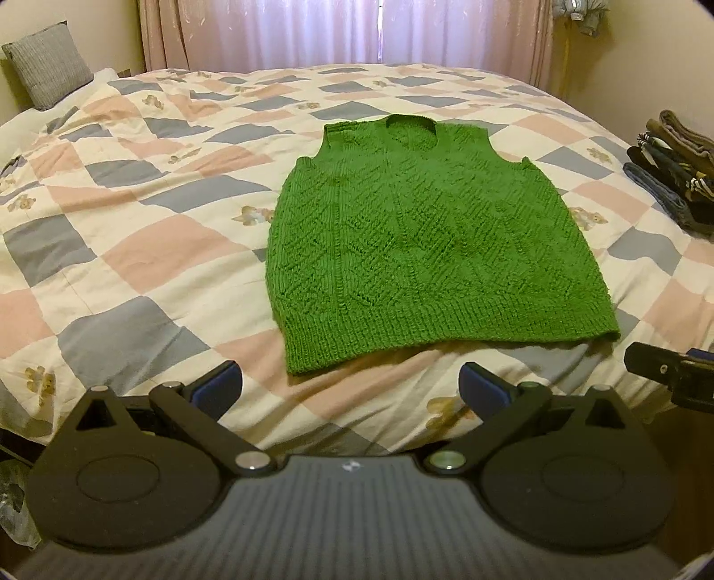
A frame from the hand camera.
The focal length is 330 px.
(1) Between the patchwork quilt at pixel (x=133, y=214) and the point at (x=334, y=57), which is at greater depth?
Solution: point at (x=334, y=57)
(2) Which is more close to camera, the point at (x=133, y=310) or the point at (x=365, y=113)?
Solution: point at (x=133, y=310)
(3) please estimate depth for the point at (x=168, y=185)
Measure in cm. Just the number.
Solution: 48.6
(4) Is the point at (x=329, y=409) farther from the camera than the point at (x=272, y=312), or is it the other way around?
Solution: point at (x=272, y=312)
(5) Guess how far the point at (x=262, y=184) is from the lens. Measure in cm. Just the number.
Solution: 47.2
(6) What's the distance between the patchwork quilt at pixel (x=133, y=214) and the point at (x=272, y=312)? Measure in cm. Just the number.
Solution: 30.3
